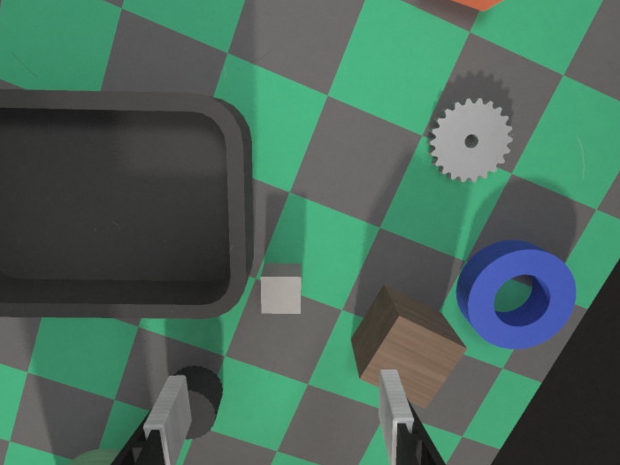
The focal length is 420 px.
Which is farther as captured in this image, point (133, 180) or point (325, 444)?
point (325, 444)

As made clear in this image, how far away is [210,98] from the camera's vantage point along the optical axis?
7.47 inches

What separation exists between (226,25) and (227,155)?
0.072 m

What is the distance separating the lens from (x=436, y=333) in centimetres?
21.7

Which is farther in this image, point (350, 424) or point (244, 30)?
point (350, 424)

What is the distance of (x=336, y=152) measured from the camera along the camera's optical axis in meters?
0.232

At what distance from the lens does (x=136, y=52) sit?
0.217 metres

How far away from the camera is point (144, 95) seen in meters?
0.189

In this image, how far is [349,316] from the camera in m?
0.259

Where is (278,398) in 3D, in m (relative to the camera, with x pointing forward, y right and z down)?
(0.274, -0.021, 0.108)

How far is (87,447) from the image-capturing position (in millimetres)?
281

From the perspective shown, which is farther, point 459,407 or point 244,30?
point 459,407

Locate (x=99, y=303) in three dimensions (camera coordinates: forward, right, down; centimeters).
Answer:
(21.6, -10.8, 3.7)

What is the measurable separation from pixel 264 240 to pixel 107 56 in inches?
4.99

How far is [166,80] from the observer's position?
221 mm

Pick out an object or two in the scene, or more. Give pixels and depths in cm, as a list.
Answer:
- gear (483, 135): 22.5 cm
- tray (118, 204): 23.5 cm
- cap (202, 399): 24.4 cm
- block (280, 288): 23.0 cm

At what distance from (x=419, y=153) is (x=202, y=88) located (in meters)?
0.122

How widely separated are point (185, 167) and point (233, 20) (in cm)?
8.0
